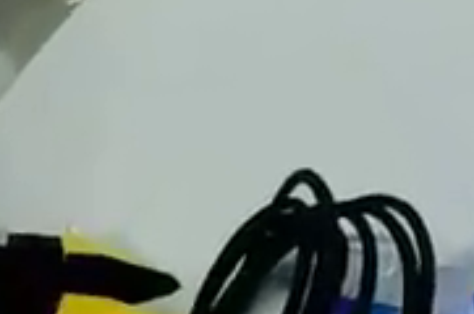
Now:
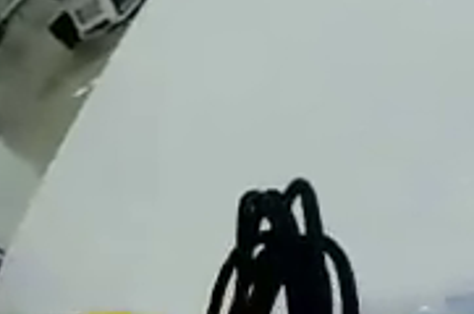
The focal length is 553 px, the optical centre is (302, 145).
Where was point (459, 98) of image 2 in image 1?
[449, 76]
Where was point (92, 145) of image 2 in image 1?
[77, 51]
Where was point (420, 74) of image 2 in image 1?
[416, 45]
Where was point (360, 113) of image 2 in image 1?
[348, 70]
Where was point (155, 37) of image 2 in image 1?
out of view
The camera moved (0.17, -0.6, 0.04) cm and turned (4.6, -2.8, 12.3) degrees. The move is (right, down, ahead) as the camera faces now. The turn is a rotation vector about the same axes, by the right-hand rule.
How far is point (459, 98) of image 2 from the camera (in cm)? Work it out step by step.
Match in image 1: (449, 76)
Lens distortion: too large to triangulate
Estimated depth: about 25.5 cm
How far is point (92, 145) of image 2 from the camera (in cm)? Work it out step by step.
Match in image 1: (77, 51)
Lens distortion: too large to triangulate
Estimated depth: about 52.9 cm
